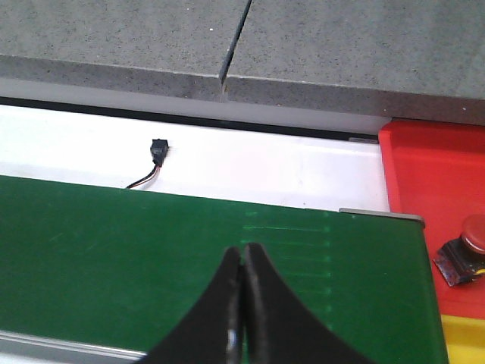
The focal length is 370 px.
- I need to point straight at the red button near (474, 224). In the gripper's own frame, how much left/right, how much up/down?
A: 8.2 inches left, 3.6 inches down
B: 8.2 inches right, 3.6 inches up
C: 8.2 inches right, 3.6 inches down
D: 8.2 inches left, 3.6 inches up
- C: 8.2 inches right, 3.6 inches down
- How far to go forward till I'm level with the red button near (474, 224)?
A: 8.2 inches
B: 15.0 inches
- A: 8.2 inches
